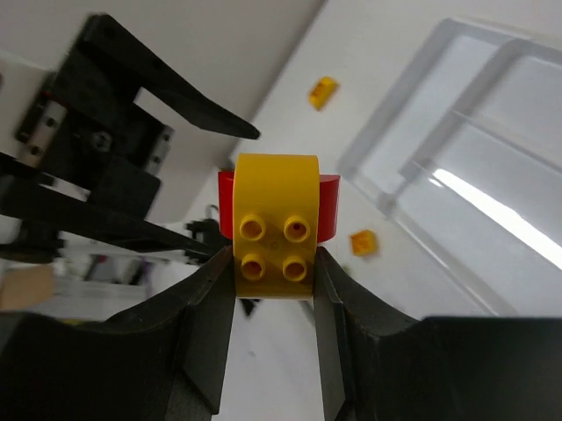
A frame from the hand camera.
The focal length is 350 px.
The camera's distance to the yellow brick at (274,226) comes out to 12.7 cm.
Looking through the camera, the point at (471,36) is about 47.9 cm away.
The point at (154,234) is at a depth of 22.3 cm.
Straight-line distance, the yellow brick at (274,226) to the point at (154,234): 12.6 cm.
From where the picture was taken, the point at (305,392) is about 53.1 cm away.
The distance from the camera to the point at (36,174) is 22.0 cm.
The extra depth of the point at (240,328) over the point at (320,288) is 57.2 cm.
